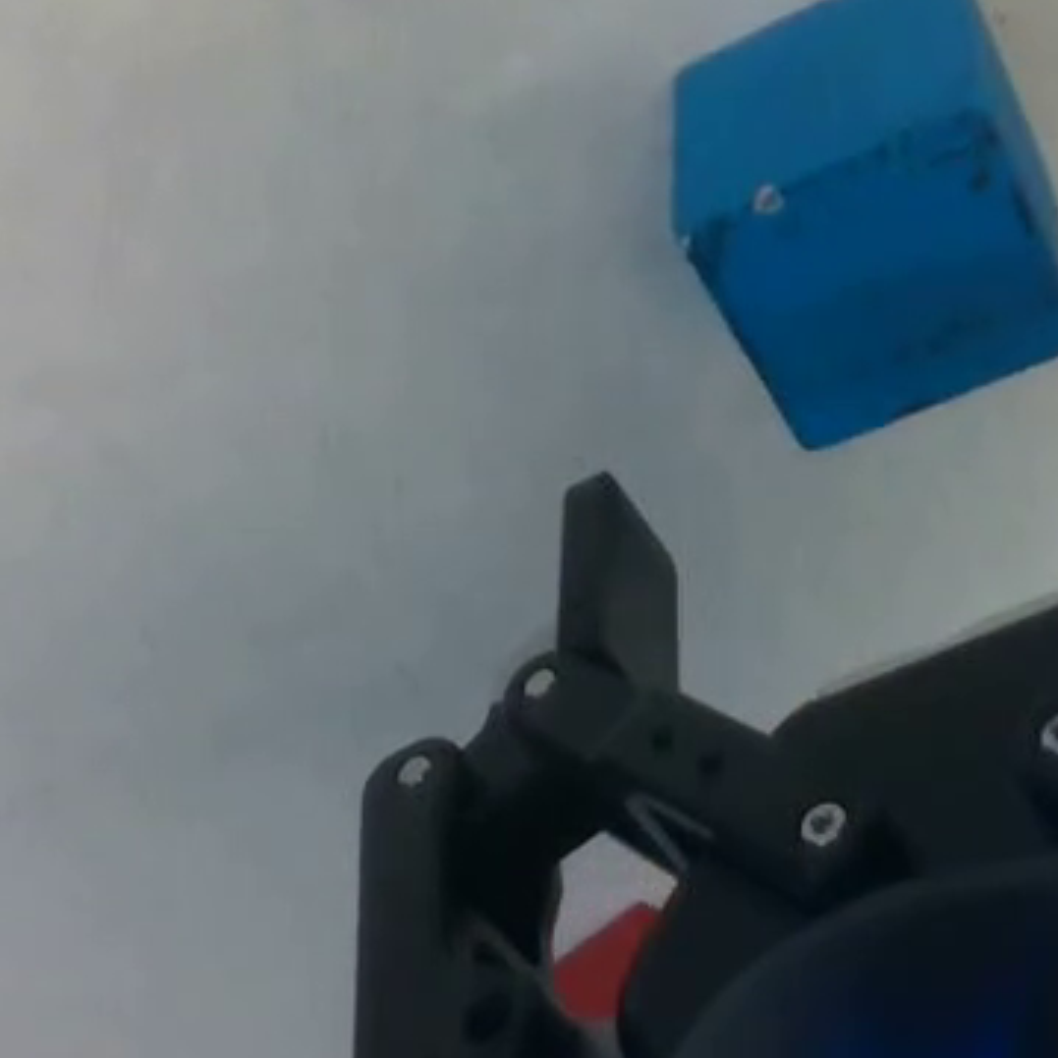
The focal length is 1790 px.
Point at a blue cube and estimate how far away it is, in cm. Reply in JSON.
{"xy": [867, 225], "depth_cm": 26.5}
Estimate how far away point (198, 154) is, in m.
0.314
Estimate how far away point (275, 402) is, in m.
0.352
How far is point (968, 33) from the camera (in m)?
0.264
